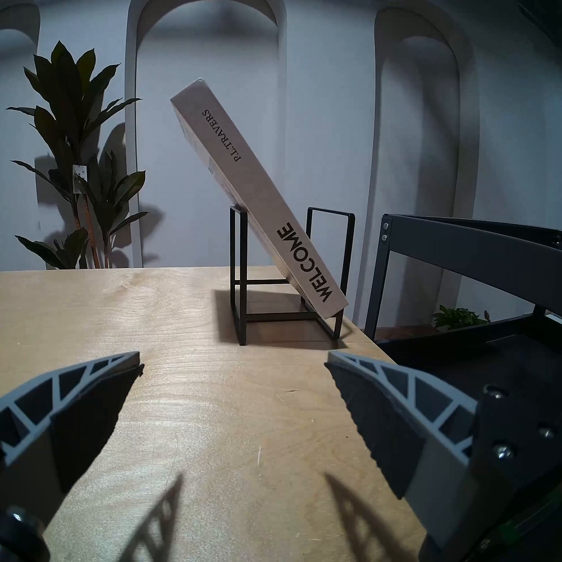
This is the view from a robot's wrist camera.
**Determine the physical width of the white book.**
approx. 3 centimeters

**Give me the range from the camera to the white book.**
approx. 21 centimeters

**How long would the white book be if I held it up to a ruler?**
approx. 24 centimeters

